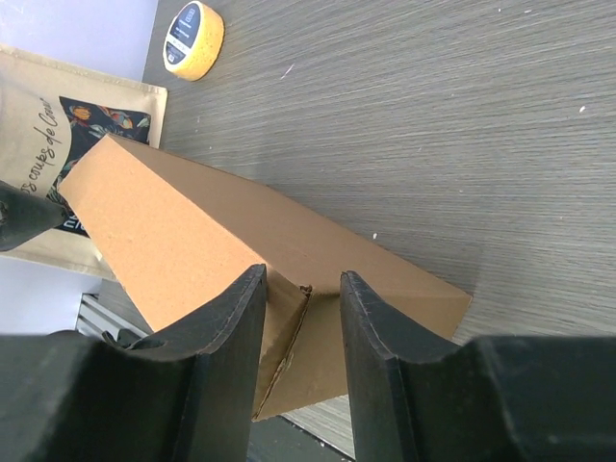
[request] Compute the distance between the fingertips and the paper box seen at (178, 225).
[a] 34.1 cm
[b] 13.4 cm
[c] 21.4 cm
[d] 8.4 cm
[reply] d
